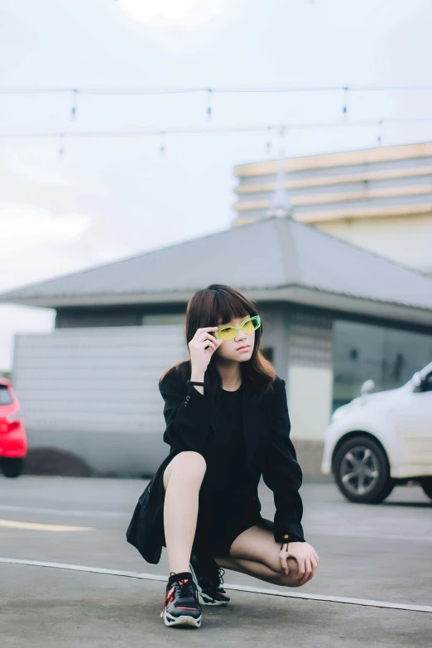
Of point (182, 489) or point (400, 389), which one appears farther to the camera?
point (400, 389)

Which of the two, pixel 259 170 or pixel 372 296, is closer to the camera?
pixel 372 296

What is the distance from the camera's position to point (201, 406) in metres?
4.33

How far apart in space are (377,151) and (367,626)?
4049cm

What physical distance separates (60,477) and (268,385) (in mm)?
14296

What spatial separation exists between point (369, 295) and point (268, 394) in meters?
14.6

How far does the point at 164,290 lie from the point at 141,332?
2.82 ft

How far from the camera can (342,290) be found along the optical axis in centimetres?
1831

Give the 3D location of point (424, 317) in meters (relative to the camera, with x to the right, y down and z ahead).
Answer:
(3.85, -0.12, 20.36)

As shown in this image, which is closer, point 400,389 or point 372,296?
point 400,389

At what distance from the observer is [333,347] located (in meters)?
20.2

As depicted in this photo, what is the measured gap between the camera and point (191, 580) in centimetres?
411

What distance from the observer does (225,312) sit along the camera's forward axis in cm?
441

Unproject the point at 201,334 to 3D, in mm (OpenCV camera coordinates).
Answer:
(-57, 42, 4363)

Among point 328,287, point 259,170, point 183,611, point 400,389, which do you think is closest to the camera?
point 183,611

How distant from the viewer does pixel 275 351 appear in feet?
62.4

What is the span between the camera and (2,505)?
1071cm

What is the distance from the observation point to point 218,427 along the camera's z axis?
4438 mm

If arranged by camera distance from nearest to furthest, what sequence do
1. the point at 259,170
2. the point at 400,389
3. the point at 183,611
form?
1. the point at 183,611
2. the point at 400,389
3. the point at 259,170

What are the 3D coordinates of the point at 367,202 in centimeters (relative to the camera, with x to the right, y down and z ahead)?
(580, -464, 4222)

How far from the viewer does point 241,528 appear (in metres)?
4.48

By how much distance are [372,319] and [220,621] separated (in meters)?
17.0

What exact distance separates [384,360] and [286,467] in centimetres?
1730
